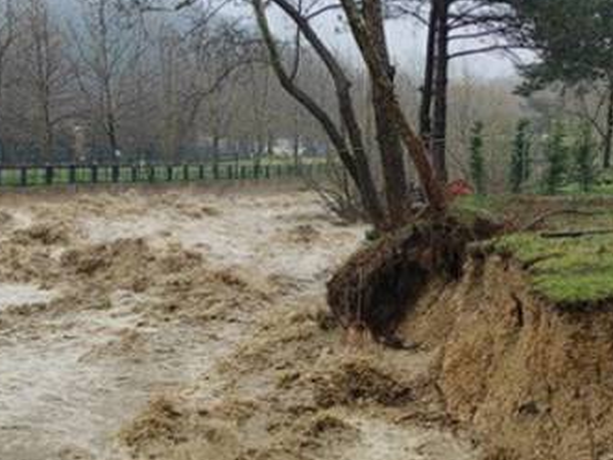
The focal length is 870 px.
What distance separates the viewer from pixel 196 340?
41.0ft

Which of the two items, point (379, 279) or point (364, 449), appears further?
point (379, 279)

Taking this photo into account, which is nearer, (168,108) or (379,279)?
(379,279)

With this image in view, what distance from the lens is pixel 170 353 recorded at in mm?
11630

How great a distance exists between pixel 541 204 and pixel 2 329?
27.4 ft

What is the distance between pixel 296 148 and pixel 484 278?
48.9 m

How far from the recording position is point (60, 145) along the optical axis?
1942 inches

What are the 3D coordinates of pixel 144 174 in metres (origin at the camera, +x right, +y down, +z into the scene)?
(-7.60, -2.60, 40.28)

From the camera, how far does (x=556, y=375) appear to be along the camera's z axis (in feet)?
21.2

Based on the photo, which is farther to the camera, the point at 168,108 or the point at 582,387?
the point at 168,108

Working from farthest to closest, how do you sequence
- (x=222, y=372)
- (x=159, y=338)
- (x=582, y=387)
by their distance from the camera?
(x=159, y=338), (x=222, y=372), (x=582, y=387)

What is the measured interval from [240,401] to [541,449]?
4369mm

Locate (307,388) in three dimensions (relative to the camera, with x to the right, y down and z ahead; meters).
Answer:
(0.00, 1.68, 9.17)

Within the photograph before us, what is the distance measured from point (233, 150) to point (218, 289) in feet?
167

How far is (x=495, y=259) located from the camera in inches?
351

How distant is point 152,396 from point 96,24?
39.6m

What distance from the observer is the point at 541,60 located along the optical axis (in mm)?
21341

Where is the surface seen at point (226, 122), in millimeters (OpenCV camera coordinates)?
(-5369, -7099, 57423)

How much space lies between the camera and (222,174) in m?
45.4

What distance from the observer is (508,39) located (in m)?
19.0

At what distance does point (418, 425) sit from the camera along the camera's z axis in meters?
7.80

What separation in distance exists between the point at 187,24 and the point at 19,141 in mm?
31190

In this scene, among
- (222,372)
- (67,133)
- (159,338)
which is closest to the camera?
(222,372)
